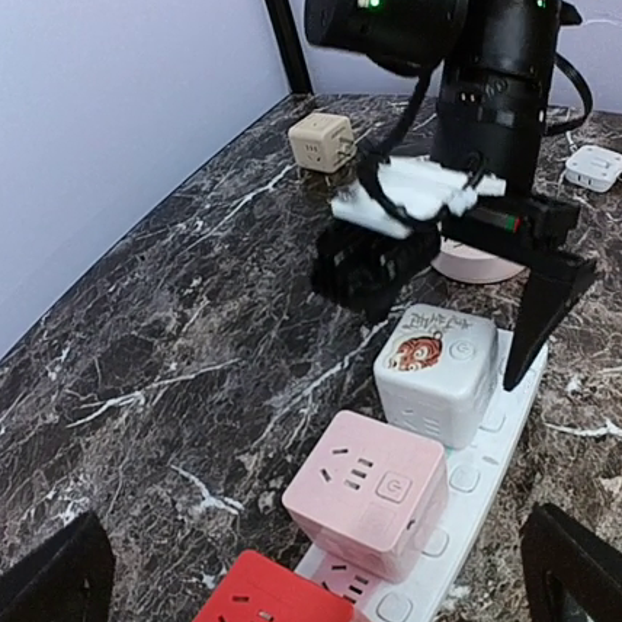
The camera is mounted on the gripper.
How broad is the beige cube at (321,138)?
Answer:
7.6 cm.
How long would a straight line from the beige cube at (321,138) to the pink cube at (366,496) be?
Answer:
44.1 cm.
Depth reading at the pink cube at (366,496)?
Answer:
20.6 cm.
Give me the depth of the beige cube at (321,138).
Answer:
56.3 cm.
